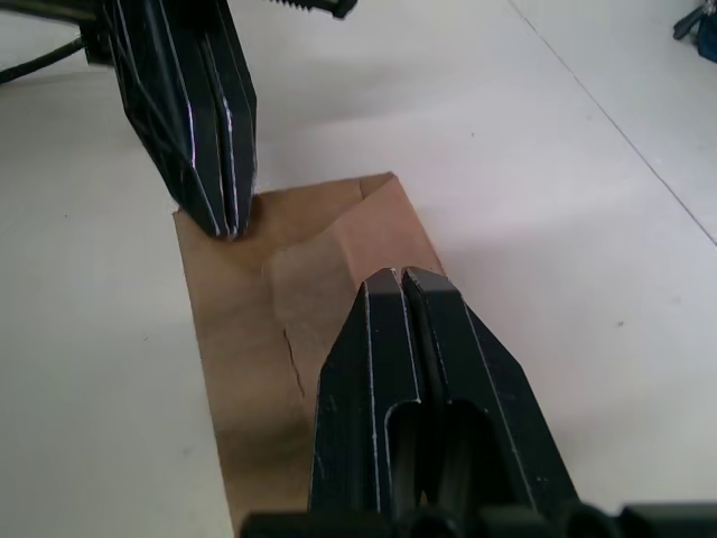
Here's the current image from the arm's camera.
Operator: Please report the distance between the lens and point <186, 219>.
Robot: That's 131 millimetres.
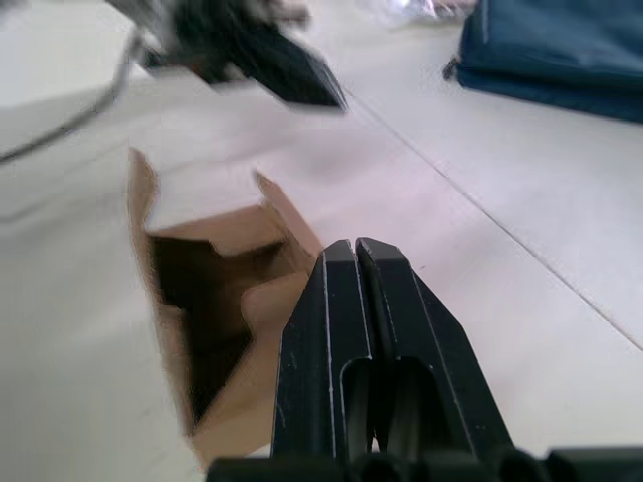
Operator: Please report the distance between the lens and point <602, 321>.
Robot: That's 236 millimetres.
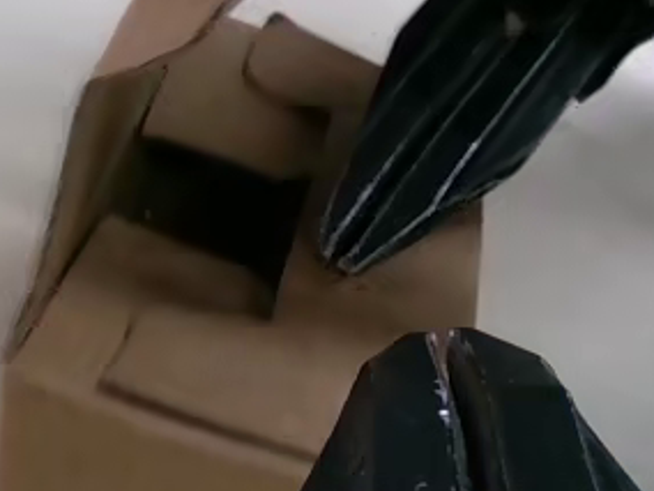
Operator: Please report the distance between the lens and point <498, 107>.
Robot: That's 153 millimetres.
